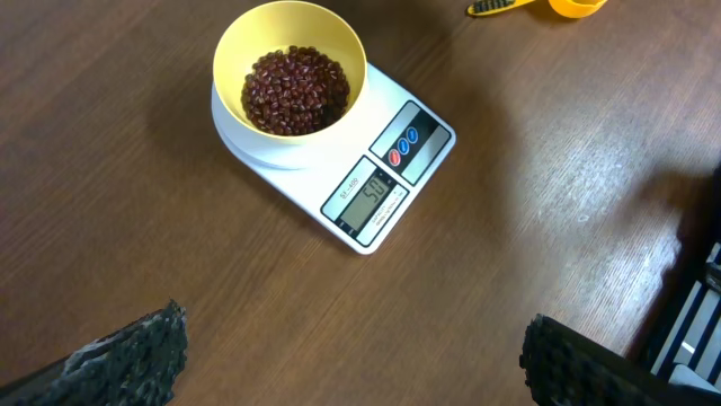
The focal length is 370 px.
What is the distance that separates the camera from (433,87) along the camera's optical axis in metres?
0.387

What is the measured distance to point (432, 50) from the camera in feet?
1.302

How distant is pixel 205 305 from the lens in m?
0.323

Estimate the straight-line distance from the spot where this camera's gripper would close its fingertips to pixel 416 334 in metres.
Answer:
0.257

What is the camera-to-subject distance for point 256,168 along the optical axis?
0.331m

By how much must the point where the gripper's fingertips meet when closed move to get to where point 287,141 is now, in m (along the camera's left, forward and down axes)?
(0.057, 0.192, -0.082)

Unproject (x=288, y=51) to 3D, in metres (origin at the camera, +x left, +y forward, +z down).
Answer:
(0.066, 0.333, -0.139)

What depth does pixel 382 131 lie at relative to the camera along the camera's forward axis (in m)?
0.348

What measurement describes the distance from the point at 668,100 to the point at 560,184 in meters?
0.174

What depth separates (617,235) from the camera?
368 mm

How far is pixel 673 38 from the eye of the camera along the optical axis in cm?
42.6

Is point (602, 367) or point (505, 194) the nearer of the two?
point (602, 367)

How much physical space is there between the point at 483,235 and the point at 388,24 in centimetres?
24.8

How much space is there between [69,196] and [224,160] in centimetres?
14.4

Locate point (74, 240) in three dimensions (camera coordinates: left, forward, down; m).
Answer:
(0.259, 0.327, 0.033)

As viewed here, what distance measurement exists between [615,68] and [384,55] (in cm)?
26.5

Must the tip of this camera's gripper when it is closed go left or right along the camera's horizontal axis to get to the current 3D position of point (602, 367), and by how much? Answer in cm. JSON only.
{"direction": "right", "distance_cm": 4.8}

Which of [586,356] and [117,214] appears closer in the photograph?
[586,356]

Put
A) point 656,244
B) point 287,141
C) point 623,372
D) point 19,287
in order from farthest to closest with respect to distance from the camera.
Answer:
point 656,244 → point 19,287 → point 287,141 → point 623,372

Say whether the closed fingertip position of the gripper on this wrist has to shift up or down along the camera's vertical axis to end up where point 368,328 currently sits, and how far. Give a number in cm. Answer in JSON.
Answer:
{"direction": "down", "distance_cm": 7.9}

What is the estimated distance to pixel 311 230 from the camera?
13.57 inches

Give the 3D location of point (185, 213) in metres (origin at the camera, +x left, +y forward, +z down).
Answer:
(0.164, 0.339, 0.009)

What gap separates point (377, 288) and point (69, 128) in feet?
1.092

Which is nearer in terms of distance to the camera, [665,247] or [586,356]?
[586,356]

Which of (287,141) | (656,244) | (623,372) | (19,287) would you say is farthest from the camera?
(656,244)

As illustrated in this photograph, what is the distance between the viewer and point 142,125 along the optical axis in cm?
35.5

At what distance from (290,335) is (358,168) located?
16.1 centimetres
